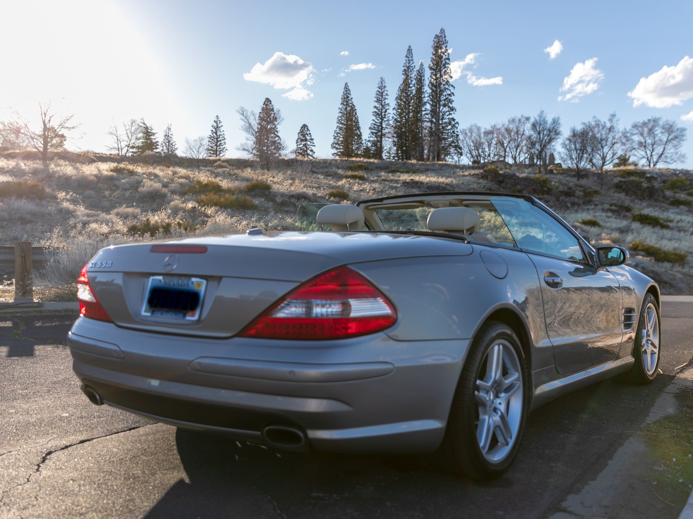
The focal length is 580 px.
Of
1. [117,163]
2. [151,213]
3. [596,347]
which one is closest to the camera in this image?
[596,347]

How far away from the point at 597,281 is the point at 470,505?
2010 millimetres

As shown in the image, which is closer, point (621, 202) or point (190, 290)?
point (190, 290)

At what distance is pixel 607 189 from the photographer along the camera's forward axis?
1888 inches

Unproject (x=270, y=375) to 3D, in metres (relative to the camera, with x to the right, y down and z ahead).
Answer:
(-0.28, 0.42, 2.09)

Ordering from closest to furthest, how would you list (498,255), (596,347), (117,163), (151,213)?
(498,255)
(596,347)
(151,213)
(117,163)

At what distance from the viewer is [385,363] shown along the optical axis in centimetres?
215

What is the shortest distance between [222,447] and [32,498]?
91 cm

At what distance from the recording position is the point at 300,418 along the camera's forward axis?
2.10 m

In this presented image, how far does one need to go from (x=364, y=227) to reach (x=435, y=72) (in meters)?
68.5

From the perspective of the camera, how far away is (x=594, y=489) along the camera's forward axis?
2622mm

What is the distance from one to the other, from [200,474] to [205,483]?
0.39 feet

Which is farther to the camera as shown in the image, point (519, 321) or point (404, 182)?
point (404, 182)

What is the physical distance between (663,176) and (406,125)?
99.9ft

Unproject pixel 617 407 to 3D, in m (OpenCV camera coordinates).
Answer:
(1.88, 1.03, 4.00)

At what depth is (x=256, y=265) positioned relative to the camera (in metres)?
2.28

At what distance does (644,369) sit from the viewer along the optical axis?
4.54m

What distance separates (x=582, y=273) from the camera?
3689 millimetres

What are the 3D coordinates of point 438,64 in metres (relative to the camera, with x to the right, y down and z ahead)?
(10.78, -22.99, 67.99)

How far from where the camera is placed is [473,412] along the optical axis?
98.8 inches

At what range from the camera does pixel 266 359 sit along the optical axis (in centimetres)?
212

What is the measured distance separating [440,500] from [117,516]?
1318mm

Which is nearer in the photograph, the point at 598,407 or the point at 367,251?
the point at 367,251
